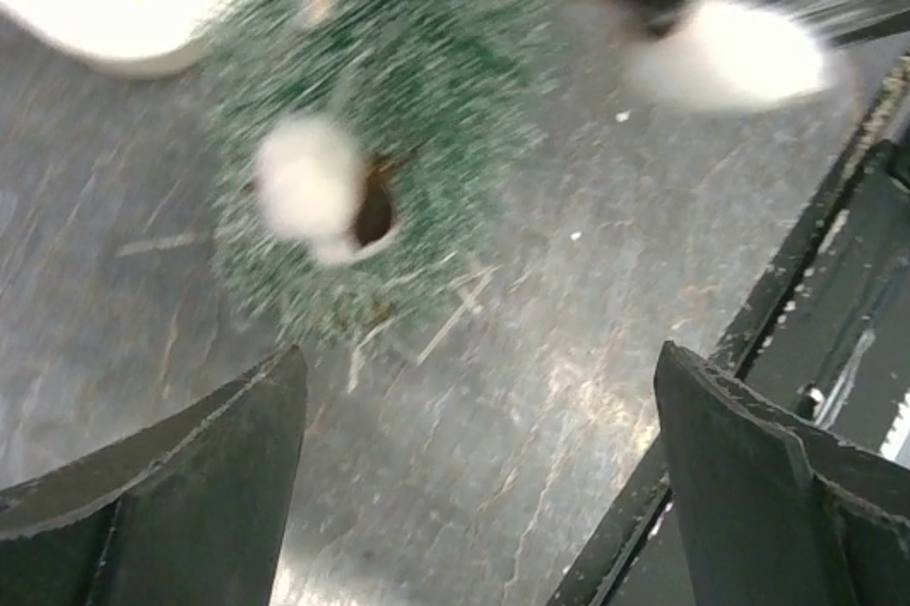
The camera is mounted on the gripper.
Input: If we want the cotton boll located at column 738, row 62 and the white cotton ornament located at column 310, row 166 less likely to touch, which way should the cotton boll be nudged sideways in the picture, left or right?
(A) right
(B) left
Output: A
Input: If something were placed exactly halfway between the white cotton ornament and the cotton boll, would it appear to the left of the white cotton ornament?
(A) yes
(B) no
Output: B
